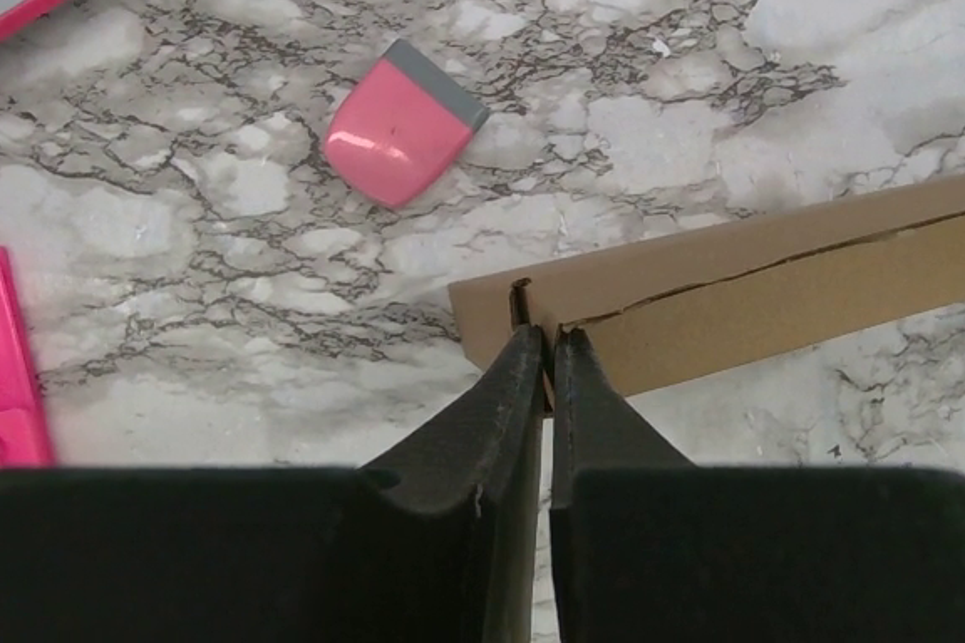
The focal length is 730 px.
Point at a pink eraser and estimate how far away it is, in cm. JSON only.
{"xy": [399, 141], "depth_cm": 25.7}
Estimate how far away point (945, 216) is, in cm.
19.3
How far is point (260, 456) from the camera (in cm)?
25.9
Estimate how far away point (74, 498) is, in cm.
3.3
